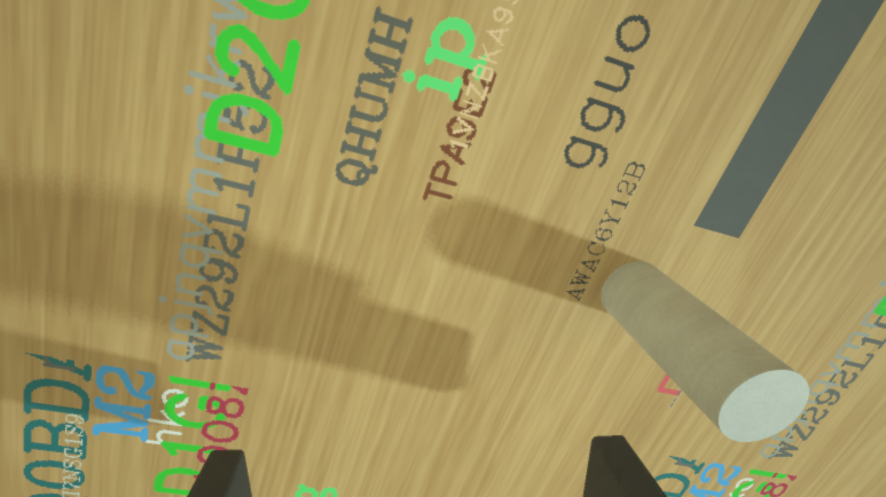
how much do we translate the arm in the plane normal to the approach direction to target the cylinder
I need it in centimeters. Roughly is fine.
7 to the right, 5 up
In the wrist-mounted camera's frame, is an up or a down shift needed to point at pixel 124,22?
up
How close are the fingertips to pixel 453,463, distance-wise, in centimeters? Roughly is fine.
5
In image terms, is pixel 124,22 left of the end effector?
Yes
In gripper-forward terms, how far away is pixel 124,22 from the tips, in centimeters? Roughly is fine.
2
